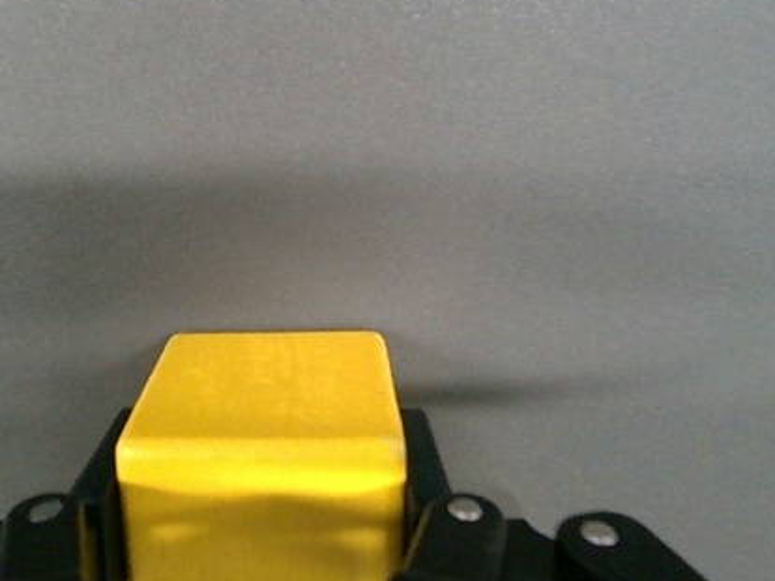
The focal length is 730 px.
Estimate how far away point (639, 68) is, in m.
0.163
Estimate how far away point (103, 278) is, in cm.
16.8
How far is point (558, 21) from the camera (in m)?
0.161
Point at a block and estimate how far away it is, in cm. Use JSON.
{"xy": [259, 469], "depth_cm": 12.3}
